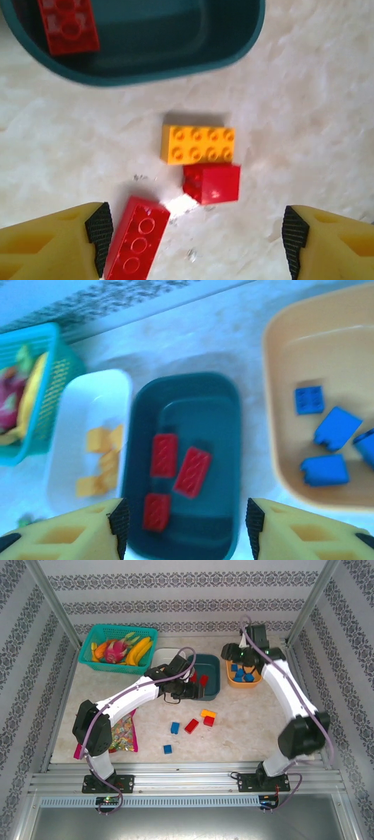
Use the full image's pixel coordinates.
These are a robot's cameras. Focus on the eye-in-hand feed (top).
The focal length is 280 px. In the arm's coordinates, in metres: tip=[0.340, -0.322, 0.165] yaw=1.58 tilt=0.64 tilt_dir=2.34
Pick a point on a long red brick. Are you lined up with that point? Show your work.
Long red brick: at (137, 239)
Where the gripper would land if lowered vertically: (109, 153)
Error right in the picture ≈ 0.017 m
Error up in the picture ≈ -0.066 m
Picture right, in the arm's axes = (cos(yaw), sin(yaw)) = (cos(1.58), sin(1.58)) = (-0.009, 1.000)
Picture up, in the arm's axes = (-sin(yaw), cos(yaw)) = (-1.000, -0.009)
Move = error right × picture right + error up × picture up = 0.017 × (-0.009, 1.000) + (-0.066) × (-1.000, -0.009) = (0.066, 0.018) m
Target = tip + move = (0.340, -0.322) + (0.066, 0.018) = (0.406, -0.304) m
Distance to move = √(0.066² + 0.018²) = 0.068 m
Lined up (within 0.02 m)? 0.068 ≥ 0.02, so no
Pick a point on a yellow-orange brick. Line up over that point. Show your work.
Yellow-orange brick: at (197, 144)
Where the gripper would land if lowered vertically: (109, 153)
Error right in the picture ≈ 0.069 m
Error up in the picture ≈ 0.005 m
Picture right, in the arm's axes = (cos(yaw), sin(yaw)) = (cos(1.58), sin(1.58)) = (-0.009, 1.000)
Picture up, in the arm's axes = (-sin(yaw), cos(yaw)) = (-1.000, -0.009)
Move = error right × picture right + error up × picture up = 0.069 × (-0.009, 1.000) + 0.005 × (-1.000, -0.009) = (-0.006, 0.069) m
Target = tip + move = (0.340, -0.322) + (-0.006, 0.069) = (0.334, -0.253) m
Distance to move = √((-0.006)² + 0.069²) = 0.069 m
Lined up to begin with (within 0.02 m)? 0.069 ≥ 0.02, so no
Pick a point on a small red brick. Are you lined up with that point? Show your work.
Small red brick: at (212, 183)
Where the gripper would land if lowered vertically: (109, 153)
Error right in the picture ≈ 0.078 m
Error up in the picture ≈ -0.026 m
Picture right, in the arm's axes = (cos(yaw), sin(yaw)) = (cos(1.58), sin(1.58)) = (-0.009, 1.000)
Picture up, in the arm's axes = (-sin(yaw), cos(yaw)) = (-1.000, -0.009)
Move = error right × picture right + error up × picture up = 0.078 × (-0.009, 1.000) + (-0.026) × (-1.000, -0.009) = (0.025, 0.078) m
Target = tip + move = (0.340, -0.322) + (0.025, 0.078) = (0.365, -0.244) m
Distance to move = √(0.025² + 0.078²) = 0.082 m
Lined up (within 0.02 m)? 0.082 ≥ 0.02, so no
